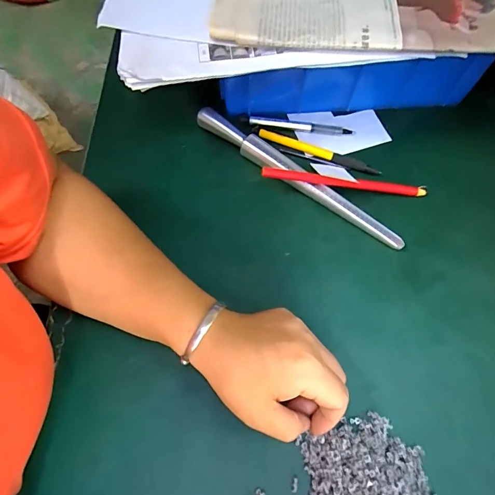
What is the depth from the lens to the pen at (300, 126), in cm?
38.7
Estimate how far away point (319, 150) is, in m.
0.368
